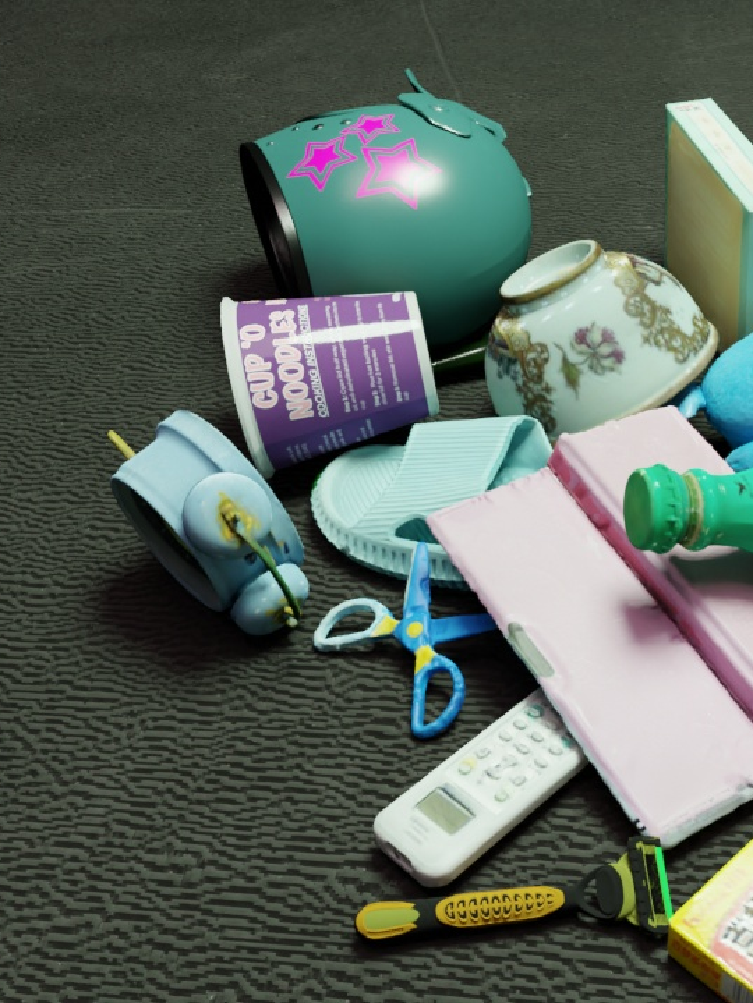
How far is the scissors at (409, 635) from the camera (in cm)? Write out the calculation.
Edge pixels: (330, 609), (455, 719)
Actual span parallel to the image plane ~ 9.3 cm
Apparent span = sqrt((455 - 330)**2 + (719 - 609)**2) = 167 px
Focal length ~ 1280 px
Depth = focal length * actual span / apparent span = 1280 * 9.3 / 167 = 71.3 cm
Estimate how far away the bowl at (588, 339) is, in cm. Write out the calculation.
Edge pixels: (486, 341), (719, 341)
Actual span parallel to the image plane ~ 15.4 cm
Apparent span = 719 - 486 = 233 px
Depth = focal length * actual span / apparent span = 1280 * 15.4 / 233 = 84.6 cm
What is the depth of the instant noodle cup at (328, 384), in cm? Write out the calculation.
Edge pixels: (229, 381), (434, 381)
Actual span parallel to the image plane ~ 13.6 cm
Apparent span = 434 - 229 = 205 px
Depth = focal length * actual span / apparent span = 1280 * 13.6 / 205 = 84.9 cm
